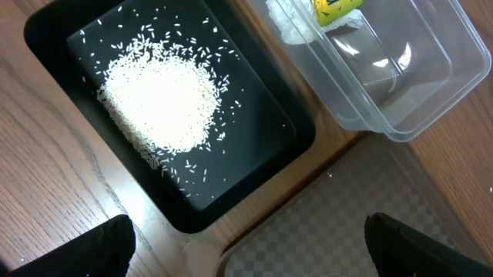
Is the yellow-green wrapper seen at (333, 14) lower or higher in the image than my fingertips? The yellow-green wrapper seen at (333, 14) is higher in the image.
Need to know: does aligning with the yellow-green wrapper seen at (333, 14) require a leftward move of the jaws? no
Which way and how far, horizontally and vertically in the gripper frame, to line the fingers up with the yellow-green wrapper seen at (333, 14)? It's 0.093 meters to the right and 0.075 meters up.
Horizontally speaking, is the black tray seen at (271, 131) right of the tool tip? yes
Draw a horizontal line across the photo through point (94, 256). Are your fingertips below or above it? The fingertips appear above point (94, 256) in the photo.
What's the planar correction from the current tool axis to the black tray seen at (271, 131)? The sideways and vertical offset from the gripper's axis to the black tray seen at (271, 131) is 0.028 meters to the right and 0.056 meters down.
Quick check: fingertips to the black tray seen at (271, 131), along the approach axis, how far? The black tray seen at (271, 131): 0.210 meters.
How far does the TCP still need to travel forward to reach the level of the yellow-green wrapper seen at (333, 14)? That'd be 0.237 meters.
